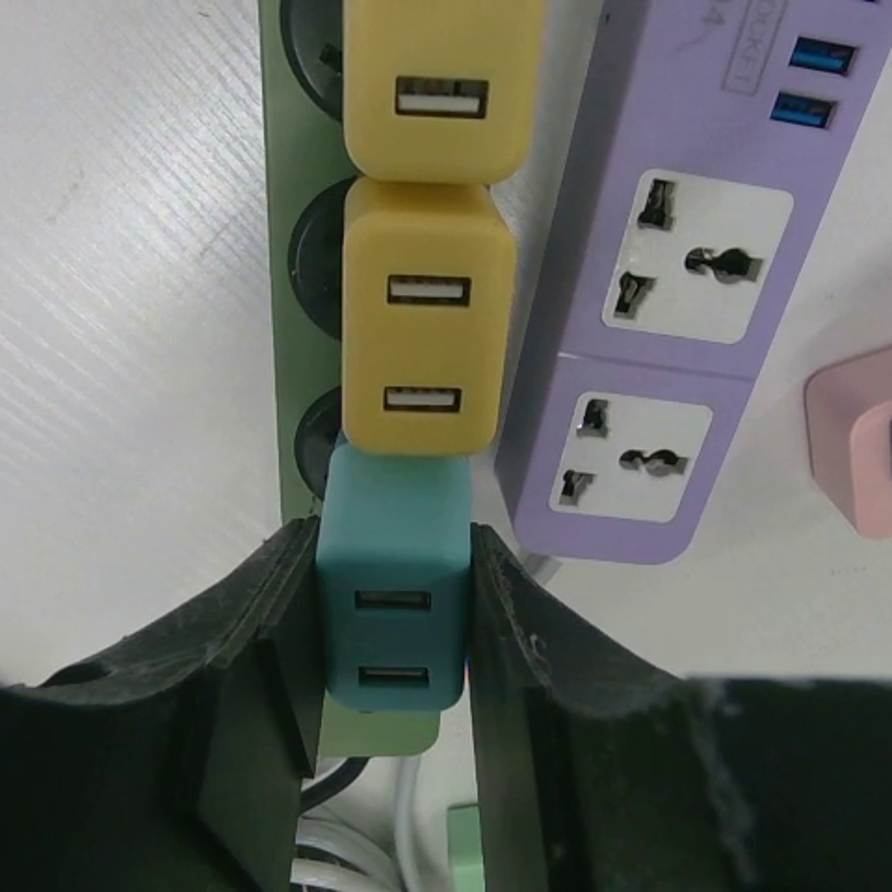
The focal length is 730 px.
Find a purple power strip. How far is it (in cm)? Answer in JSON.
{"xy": [690, 75], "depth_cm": 13.4}
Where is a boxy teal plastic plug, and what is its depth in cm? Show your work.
Position in the image: (396, 547)
Edge pixels: (318, 575), (468, 580)
Span in the image = sqrt((468 - 318)^2 + (580 - 575)^2) = 150 px
True span: about 2.4 cm
Depth = focal length * true span / span in the image = 730 * 2.4 / 150 = 11.7 cm
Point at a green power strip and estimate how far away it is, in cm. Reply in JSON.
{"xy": [309, 162], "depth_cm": 14.1}
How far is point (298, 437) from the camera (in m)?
0.17
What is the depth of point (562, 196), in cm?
16.7
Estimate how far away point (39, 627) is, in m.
0.23
